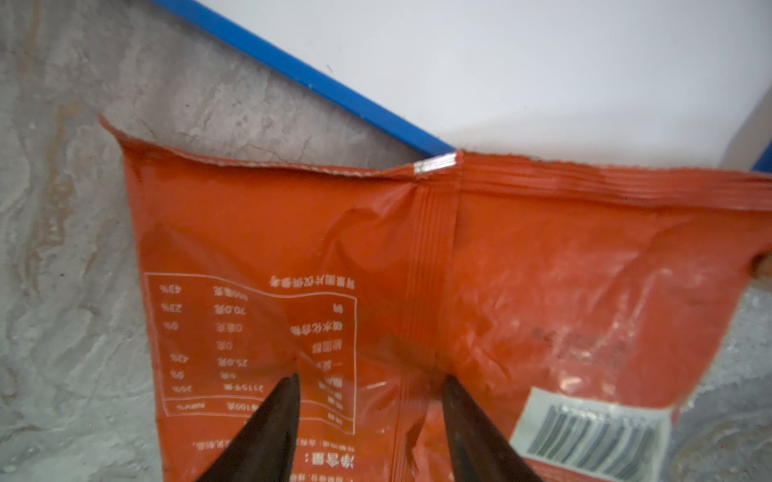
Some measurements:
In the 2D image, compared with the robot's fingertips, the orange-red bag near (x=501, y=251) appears higher.
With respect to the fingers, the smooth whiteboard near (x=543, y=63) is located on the right.
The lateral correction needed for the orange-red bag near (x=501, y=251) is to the right.
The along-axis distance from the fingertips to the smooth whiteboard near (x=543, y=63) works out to 0.022 m.
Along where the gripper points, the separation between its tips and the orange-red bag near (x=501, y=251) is 0.013 m.
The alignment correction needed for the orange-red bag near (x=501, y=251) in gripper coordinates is 0.041 m to the right and 0.046 m up.
